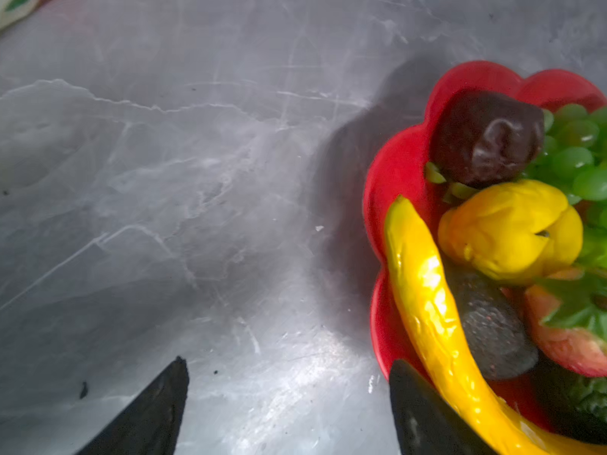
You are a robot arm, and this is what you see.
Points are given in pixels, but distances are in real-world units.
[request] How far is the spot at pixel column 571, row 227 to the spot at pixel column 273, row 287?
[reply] about 18.3 cm
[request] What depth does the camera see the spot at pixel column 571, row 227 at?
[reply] about 15.2 cm
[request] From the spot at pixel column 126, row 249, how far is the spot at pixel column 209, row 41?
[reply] about 15.5 cm
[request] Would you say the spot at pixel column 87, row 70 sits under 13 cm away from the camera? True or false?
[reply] false
